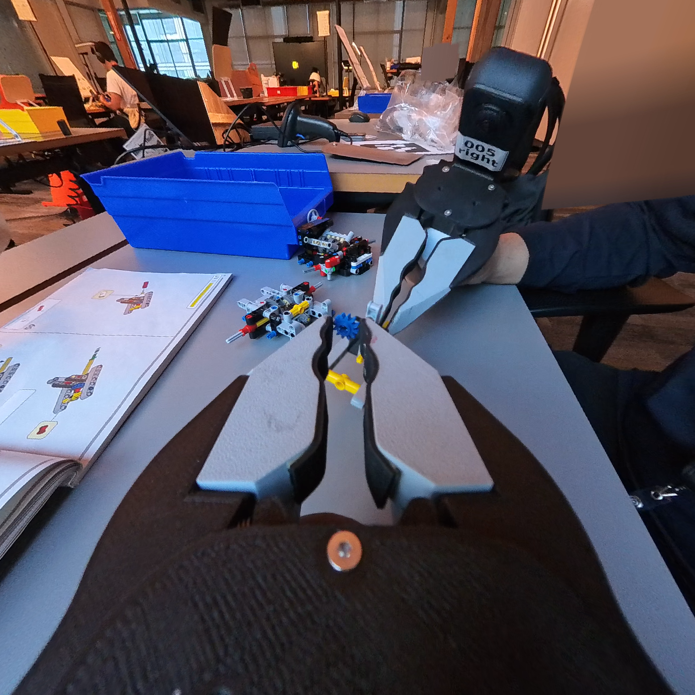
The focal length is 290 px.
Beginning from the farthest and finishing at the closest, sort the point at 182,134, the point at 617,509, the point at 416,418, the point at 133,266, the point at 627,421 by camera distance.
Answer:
the point at 182,134
the point at 133,266
the point at 627,421
the point at 617,509
the point at 416,418

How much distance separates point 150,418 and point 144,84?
872 millimetres

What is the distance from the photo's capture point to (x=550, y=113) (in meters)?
0.81

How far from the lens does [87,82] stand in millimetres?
3964

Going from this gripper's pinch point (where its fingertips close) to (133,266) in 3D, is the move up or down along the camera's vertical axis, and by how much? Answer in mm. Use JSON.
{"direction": "up", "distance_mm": 98}

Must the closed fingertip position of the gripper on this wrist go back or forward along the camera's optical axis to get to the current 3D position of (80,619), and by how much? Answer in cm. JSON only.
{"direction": "back", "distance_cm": 10.7}

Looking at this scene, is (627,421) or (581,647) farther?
(627,421)

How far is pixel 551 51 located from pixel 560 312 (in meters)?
6.28

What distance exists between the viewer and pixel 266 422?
7.9 cm

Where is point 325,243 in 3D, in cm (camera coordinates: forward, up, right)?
(37.8, 13.5, -2.8)

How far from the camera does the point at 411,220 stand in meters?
0.24

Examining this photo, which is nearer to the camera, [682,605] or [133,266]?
[682,605]

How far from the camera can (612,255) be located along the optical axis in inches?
13.10

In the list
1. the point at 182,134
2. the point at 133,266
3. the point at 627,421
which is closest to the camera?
the point at 627,421

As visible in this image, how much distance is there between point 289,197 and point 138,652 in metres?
0.60

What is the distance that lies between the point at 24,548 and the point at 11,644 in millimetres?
43

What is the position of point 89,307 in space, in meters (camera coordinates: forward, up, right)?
(0.324, 0.044, -0.287)

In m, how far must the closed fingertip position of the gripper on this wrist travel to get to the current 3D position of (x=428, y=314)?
0.18

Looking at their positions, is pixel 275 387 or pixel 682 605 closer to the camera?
pixel 275 387

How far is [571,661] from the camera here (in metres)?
0.04

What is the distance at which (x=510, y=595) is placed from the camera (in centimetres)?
4.5

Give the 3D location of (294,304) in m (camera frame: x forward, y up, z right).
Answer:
(0.293, 0.043, -0.054)

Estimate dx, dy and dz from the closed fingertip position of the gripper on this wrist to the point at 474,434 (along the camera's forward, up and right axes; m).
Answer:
(-0.077, -0.037, 0.033)

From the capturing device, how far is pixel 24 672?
121 millimetres

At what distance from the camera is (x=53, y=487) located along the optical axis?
6.57 inches

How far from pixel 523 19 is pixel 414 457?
735.3cm

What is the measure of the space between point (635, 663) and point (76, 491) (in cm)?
25.1
